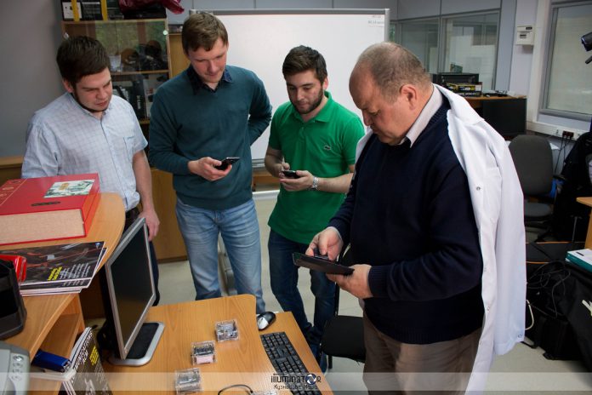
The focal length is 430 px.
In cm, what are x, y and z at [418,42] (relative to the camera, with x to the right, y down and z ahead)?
(204, -259, 722)

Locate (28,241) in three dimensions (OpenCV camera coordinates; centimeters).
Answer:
(-62, 10, 100)

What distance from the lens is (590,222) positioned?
2.70 m

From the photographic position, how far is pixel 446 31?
6.41 meters

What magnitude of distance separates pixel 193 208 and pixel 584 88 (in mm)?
4291

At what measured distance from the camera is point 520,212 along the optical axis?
1.17 m

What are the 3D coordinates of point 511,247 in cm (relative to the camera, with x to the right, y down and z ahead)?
(58, 13, 116)

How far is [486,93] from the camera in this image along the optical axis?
5012 mm

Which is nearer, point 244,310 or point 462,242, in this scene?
point 462,242

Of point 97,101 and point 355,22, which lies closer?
point 97,101

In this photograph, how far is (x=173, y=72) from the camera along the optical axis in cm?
350

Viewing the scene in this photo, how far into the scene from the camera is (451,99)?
46.6 inches

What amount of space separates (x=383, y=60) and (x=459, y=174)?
345 millimetres

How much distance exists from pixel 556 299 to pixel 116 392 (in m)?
2.33

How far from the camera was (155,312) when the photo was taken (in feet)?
5.05

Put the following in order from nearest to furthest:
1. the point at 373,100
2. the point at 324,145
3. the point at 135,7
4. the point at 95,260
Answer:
the point at 95,260 < the point at 373,100 < the point at 324,145 < the point at 135,7

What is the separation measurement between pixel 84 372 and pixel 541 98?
204 inches

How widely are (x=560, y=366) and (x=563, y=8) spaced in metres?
3.75

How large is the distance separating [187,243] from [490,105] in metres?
3.94

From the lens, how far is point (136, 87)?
350cm

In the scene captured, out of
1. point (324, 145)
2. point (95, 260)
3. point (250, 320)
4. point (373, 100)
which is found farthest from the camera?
point (324, 145)

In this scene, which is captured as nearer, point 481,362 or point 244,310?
point 481,362

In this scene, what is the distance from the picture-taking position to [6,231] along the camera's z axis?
98 centimetres
